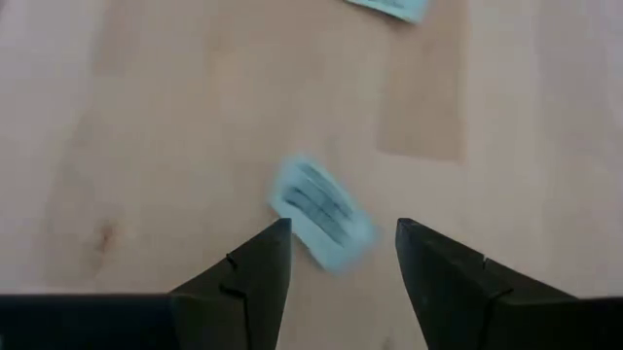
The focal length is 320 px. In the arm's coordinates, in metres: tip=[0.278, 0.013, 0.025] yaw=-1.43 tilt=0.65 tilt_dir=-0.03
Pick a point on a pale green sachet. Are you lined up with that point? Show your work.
Pale green sachet: at (321, 206)
Where the gripper would land if lowered straight down: (327, 239)
Error right in the image ≈ -0.003 m
Error up in the image ≈ 0.015 m
Image right, in the arm's axes = (cos(yaw), sin(yaw)) = (cos(-1.43), sin(-1.43)) = (0.140, -0.990)
Image up, in the arm's axes = (-sin(yaw), cos(yaw)) = (0.990, 0.140)
Move = error right × image right + error up × image up = -0.003 × (0.140, -0.990) + 0.015 × (0.990, 0.140) = (0.014, 0.005) m
New position = tip + move = (0.278, 0.013) + (0.014, 0.005) = (0.292, 0.018) m
Length of the move = √(0.014² + 0.005²) = 0.015 m
Lined up (within 0.02 m)? 0.015 < 0.02, so yes
